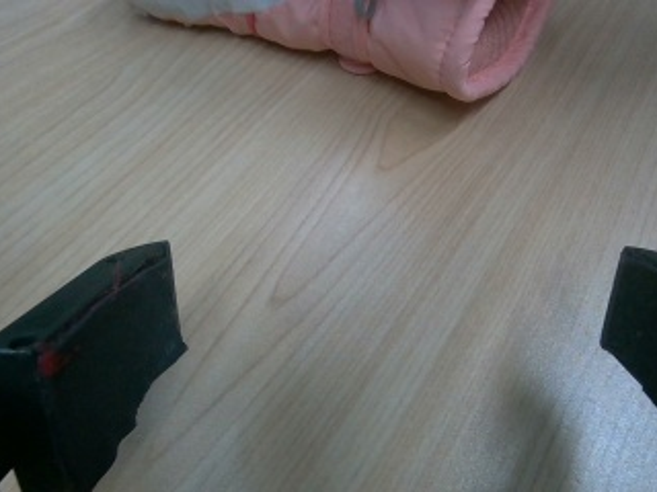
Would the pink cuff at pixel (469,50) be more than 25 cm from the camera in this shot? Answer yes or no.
no
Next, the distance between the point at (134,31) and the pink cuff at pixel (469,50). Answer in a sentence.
Going straight from the point at (134,31) to the pink cuff at pixel (469,50) covers 16.3 cm.
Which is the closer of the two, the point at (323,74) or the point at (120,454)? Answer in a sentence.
From the camera's viewpoint, the closer of the point at (323,74) and the point at (120,454) is the point at (120,454).
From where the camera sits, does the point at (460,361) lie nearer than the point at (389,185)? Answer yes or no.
yes
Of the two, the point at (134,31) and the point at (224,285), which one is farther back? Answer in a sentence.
Of the point at (134,31) and the point at (224,285), the one farther from the camera is the point at (134,31).
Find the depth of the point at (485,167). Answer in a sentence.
Measured from the camera, the point at (485,167) is 14.6 cm away.
